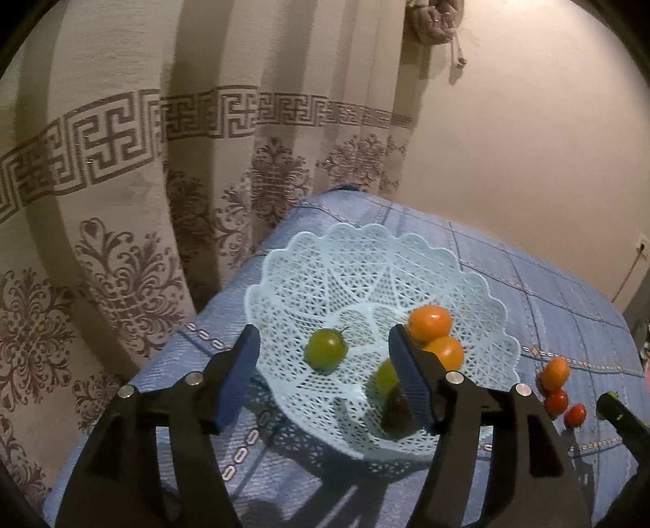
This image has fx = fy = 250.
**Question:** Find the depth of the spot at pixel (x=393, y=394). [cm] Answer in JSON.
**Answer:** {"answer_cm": 12.5}

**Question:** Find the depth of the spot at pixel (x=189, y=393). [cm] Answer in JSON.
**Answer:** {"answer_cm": 6.2}

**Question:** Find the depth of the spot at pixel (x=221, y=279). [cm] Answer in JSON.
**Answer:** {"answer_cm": 27.0}

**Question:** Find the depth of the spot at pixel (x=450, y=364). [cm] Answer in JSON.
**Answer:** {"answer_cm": 16.2}

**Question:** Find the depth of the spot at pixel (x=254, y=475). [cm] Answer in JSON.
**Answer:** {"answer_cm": 11.1}

